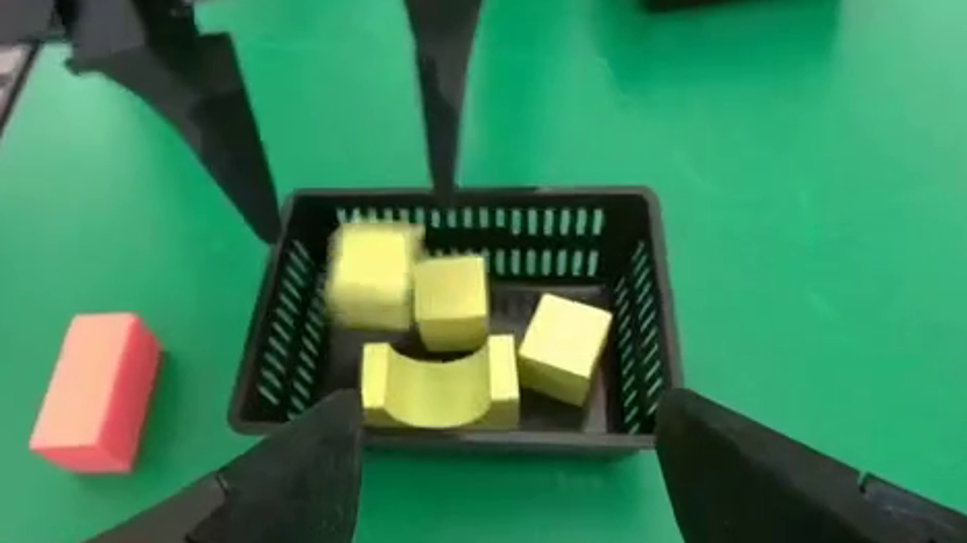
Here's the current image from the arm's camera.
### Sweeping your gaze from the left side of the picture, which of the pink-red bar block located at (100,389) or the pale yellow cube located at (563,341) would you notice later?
The pale yellow cube

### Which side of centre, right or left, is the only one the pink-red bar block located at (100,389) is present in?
Left

